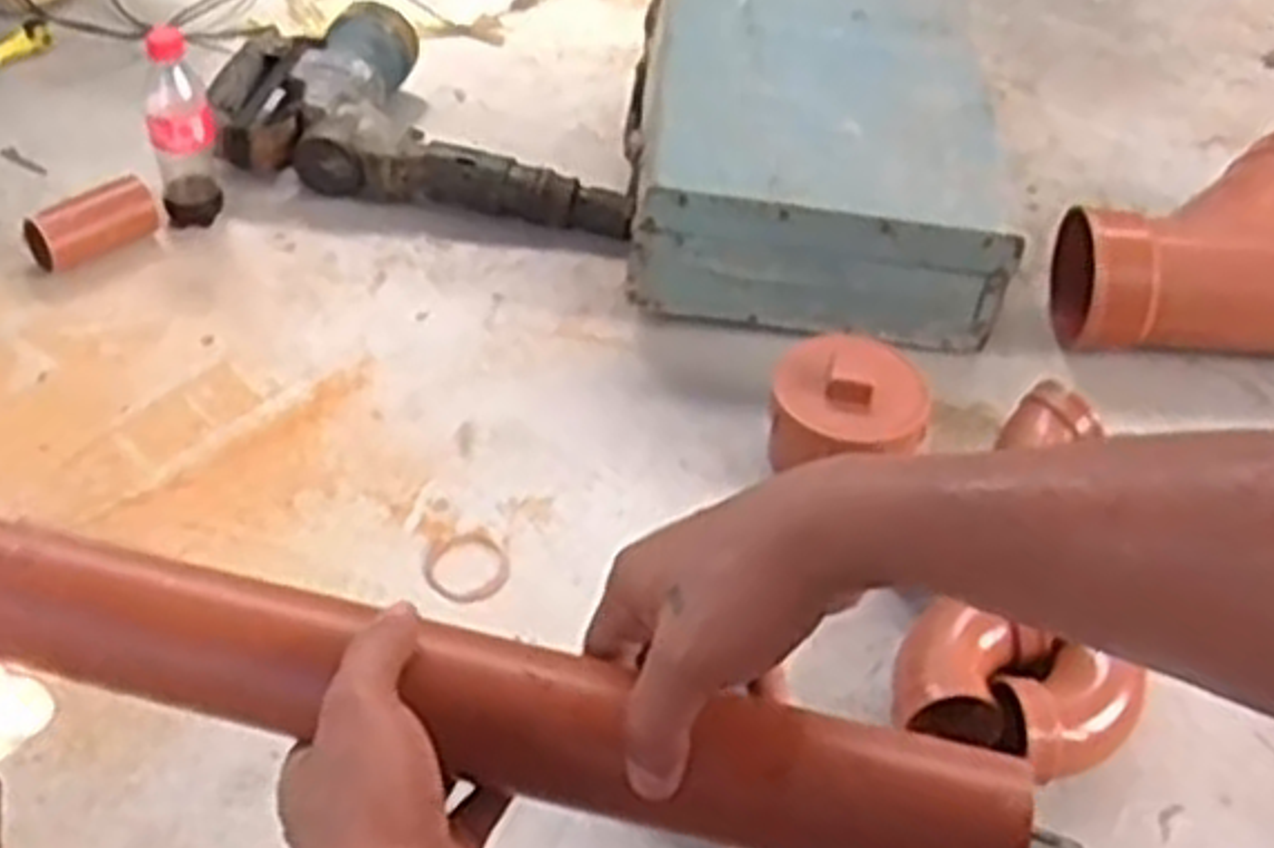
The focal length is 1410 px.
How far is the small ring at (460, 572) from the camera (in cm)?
99.2
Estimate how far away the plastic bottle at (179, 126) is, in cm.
125.2
